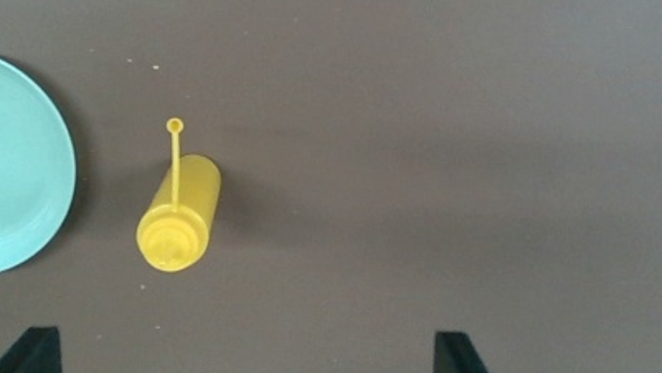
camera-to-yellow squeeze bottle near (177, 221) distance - 41.9cm.
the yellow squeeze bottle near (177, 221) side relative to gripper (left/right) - Left.
